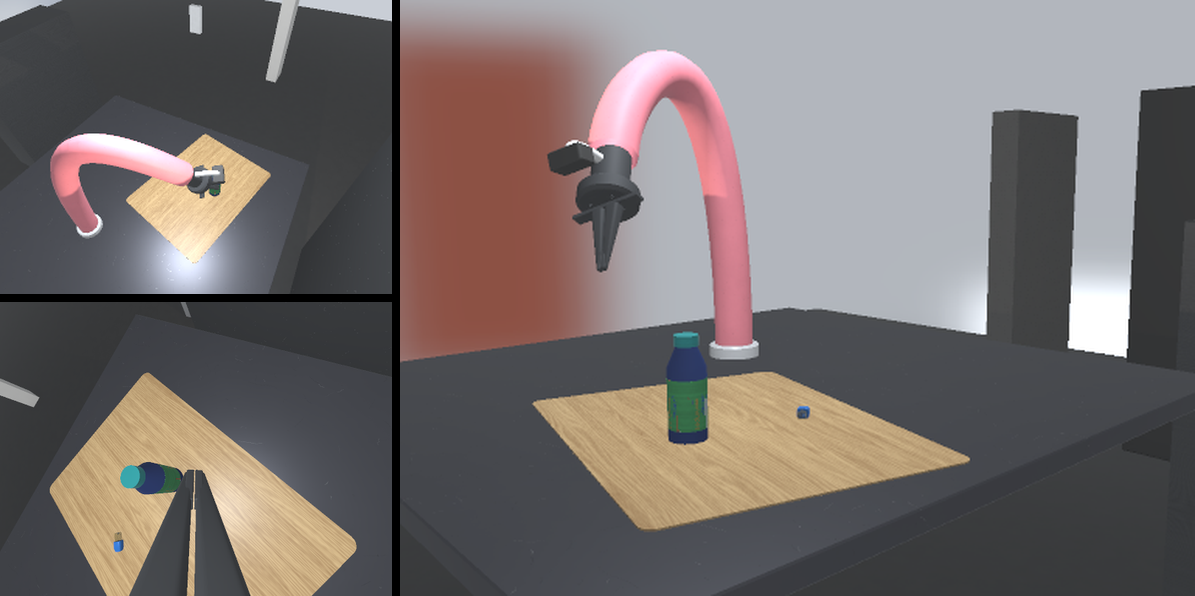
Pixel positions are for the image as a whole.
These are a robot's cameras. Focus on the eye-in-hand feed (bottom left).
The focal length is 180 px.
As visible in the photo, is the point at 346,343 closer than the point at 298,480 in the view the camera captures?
No

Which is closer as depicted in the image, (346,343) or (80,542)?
(80,542)

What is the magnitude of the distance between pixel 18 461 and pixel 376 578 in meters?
2.510

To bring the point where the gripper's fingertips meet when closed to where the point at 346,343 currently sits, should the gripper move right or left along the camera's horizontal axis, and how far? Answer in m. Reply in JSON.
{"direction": "right", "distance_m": 0.395}

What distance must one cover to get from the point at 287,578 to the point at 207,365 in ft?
1.324

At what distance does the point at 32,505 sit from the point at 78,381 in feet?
5.428

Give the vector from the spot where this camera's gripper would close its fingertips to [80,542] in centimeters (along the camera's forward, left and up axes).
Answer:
(26.0, 25.0, -18.5)

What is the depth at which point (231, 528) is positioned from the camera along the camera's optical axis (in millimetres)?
300

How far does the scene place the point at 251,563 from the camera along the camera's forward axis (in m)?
0.282

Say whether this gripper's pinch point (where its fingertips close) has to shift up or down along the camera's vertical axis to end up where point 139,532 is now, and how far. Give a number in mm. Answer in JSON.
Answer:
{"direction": "down", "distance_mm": 146}

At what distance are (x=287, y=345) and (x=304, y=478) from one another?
0.484 m

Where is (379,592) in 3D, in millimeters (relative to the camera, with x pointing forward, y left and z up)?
(233, -241, -188)

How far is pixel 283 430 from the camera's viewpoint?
307 millimetres

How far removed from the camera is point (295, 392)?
1.028 ft

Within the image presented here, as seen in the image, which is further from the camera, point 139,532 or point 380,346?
point 380,346

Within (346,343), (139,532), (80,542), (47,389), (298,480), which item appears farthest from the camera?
(47,389)

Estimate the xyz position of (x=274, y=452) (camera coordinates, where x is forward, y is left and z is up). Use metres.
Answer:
(0.305, -0.135, -0.006)

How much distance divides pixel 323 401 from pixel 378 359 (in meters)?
0.343

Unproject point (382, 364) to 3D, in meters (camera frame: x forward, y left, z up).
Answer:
(0.467, -0.490, 0.222)

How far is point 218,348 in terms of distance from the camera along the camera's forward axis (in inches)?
14.90

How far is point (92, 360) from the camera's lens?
1.714m

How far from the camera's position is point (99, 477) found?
0.406 metres

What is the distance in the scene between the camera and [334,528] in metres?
0.258

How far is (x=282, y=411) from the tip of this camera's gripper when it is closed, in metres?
0.257

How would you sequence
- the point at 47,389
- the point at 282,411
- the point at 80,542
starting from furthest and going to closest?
the point at 47,389
the point at 80,542
the point at 282,411

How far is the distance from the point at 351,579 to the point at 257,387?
0.325m

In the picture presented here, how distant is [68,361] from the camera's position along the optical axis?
1820mm
